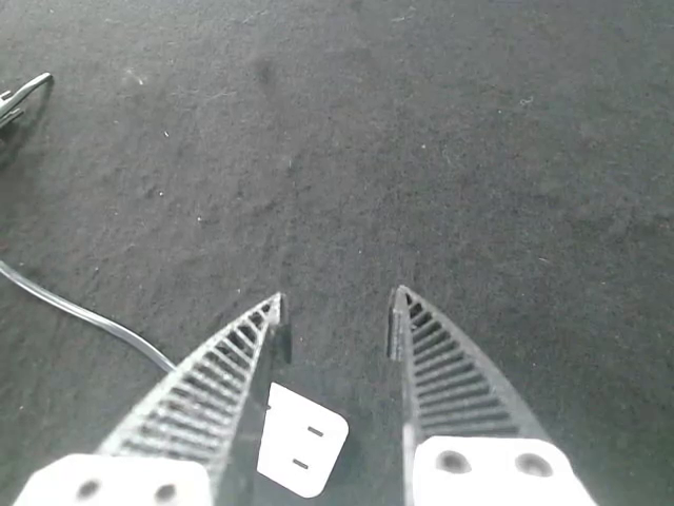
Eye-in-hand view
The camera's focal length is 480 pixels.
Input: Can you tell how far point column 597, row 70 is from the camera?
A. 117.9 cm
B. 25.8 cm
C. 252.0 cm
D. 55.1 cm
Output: B.
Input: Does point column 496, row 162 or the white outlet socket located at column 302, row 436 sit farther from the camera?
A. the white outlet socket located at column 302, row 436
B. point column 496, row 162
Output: B.
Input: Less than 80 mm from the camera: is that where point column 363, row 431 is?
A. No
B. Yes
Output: A.
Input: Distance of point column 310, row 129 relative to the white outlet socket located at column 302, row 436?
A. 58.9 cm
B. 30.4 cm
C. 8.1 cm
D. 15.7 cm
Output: D.
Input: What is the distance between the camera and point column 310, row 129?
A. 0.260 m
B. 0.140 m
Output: A.
